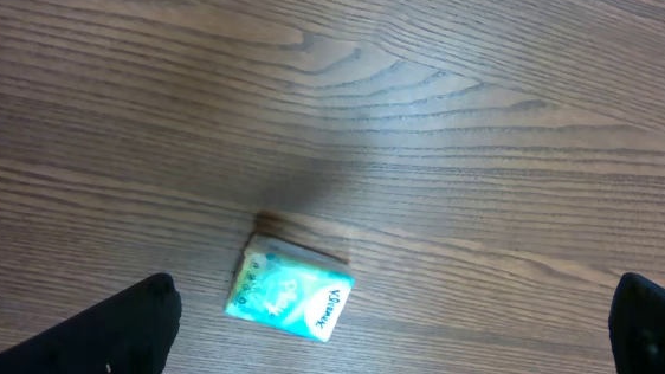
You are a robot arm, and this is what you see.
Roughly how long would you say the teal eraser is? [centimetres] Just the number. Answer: 7
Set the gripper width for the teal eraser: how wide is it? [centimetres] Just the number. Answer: 5
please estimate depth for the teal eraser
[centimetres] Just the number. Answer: 25
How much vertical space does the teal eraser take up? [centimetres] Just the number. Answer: 3
